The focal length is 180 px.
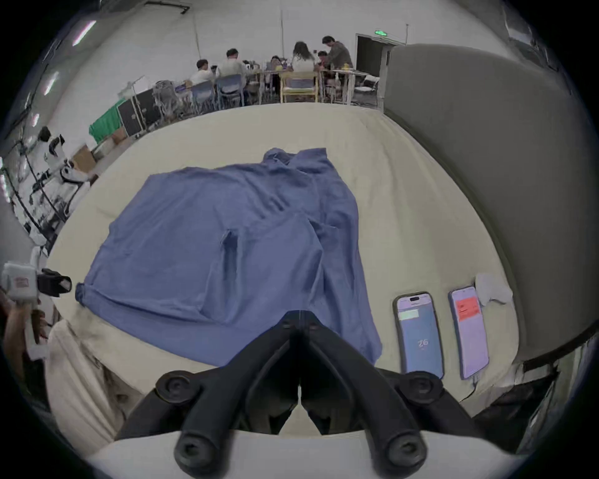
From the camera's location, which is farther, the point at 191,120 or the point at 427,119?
the point at 191,120

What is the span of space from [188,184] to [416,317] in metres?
0.585

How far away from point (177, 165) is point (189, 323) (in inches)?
21.91

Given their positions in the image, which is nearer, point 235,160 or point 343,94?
point 235,160

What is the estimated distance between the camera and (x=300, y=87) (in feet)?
6.430

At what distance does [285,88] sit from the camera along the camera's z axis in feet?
6.526

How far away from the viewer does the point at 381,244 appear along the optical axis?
30.4cm

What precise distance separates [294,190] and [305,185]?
0.029 metres

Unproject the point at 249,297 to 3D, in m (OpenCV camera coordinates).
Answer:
(-0.071, 0.084, 0.240)

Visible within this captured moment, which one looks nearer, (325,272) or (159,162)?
(325,272)

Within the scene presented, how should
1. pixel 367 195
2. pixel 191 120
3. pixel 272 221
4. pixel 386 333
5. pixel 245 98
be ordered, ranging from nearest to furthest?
1. pixel 386 333
2. pixel 272 221
3. pixel 367 195
4. pixel 191 120
5. pixel 245 98

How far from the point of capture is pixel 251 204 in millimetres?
353

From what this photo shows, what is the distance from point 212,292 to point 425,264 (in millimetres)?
370

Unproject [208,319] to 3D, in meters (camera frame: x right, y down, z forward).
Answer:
(-0.131, 0.116, 0.218)

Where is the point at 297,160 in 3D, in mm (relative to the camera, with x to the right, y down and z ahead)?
(-4, -202, 425)

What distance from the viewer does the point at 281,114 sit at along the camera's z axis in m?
0.780

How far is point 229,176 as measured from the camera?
0.412 m

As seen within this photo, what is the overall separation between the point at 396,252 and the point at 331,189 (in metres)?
0.184

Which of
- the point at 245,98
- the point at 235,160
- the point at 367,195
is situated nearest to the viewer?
the point at 367,195

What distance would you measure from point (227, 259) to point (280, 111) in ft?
3.076

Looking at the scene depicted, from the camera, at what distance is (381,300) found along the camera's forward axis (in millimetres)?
246

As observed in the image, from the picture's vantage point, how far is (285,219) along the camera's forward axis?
320 mm

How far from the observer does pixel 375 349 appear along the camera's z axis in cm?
19.4
